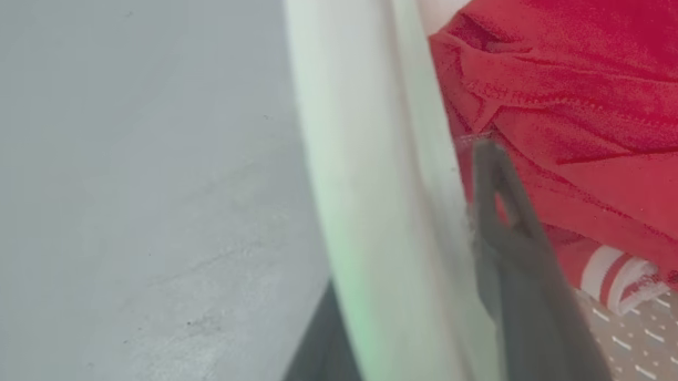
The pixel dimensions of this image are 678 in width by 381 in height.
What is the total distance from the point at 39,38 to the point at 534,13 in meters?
0.210

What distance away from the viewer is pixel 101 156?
261 mm

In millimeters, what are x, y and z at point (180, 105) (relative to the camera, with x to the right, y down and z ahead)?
(-68, -38, 254)

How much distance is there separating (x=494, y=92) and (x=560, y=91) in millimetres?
26

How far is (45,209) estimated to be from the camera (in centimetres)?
26.6

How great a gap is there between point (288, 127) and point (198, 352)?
0.347 feet

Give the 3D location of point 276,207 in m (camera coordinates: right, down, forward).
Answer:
(-0.026, 0.006, 0.255)

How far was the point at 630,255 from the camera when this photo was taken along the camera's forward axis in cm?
21.4

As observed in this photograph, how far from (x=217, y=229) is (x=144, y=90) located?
68mm

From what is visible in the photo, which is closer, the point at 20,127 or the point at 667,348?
the point at 667,348

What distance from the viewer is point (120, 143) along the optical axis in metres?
0.259

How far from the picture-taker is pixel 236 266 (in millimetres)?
260

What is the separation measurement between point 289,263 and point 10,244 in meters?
0.118

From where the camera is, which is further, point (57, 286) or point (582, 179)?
point (57, 286)

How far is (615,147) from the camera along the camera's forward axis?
197 millimetres

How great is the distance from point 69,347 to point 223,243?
7.9 centimetres

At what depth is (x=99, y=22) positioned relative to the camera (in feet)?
0.828

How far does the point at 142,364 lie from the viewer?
0.270 m

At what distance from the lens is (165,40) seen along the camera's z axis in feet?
0.822

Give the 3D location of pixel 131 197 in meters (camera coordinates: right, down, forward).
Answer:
(-0.088, 0.002, 0.262)
